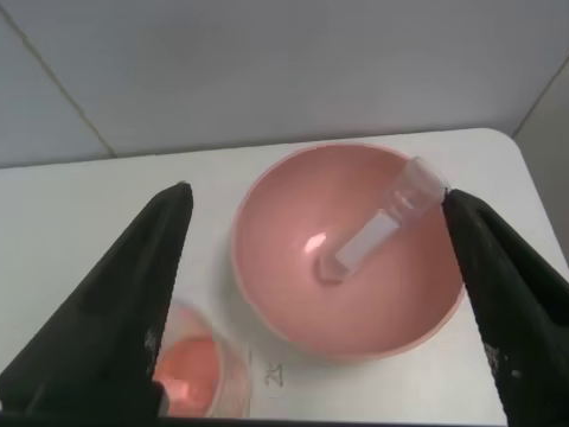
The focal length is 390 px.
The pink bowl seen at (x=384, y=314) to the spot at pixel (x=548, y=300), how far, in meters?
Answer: About 0.197 m
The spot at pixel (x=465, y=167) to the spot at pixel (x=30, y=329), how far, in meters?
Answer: About 0.392 m
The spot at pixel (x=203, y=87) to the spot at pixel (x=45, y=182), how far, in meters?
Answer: About 0.192 m
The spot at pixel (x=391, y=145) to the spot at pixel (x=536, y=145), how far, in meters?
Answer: About 0.165 m
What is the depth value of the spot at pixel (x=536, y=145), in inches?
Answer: About 15.6 in
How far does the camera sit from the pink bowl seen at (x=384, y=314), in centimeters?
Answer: About 27.3 cm
